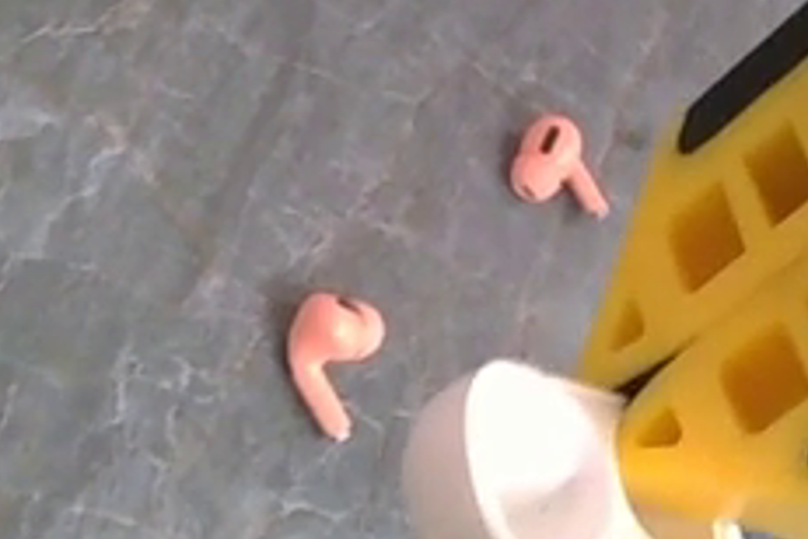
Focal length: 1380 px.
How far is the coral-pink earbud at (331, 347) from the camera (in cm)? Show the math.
Physical size ≈ 2.6 cm
Edges: (308, 409), (350, 298)
Size in pixels = √((350 - 308)² + (409 - 298)²) = 119 px
Depth = focal length × physical size / size in pixels = 1380 × 2.6 / 119 = 30.2 cm
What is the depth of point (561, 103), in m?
0.375
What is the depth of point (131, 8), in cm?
29.6
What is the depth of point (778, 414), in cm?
15.4
